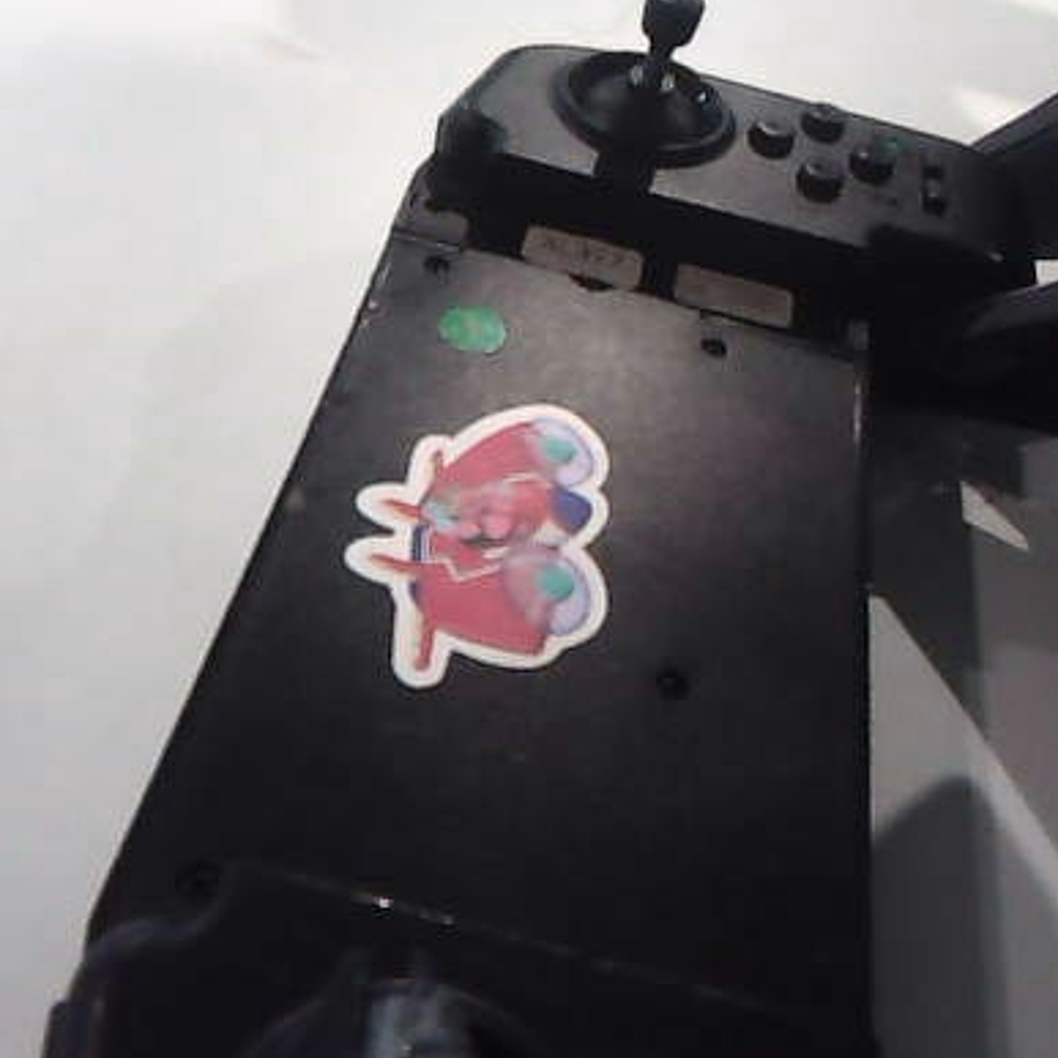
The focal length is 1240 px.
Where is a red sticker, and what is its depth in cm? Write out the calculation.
Pixel: (487, 539)
Edge pixels: (352, 568), (602, 524)
Size in pixels = √((602 - 352)² + (568 - 524)²) = 254 px
Real size ≈ 3.4 cm
Distance from the camera = focal length × real size / size in pixels = 1240 × 3.4 / 254 = 16.6 cm
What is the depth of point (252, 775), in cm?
13.3
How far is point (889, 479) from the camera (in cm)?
22.6
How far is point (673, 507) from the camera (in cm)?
17.0
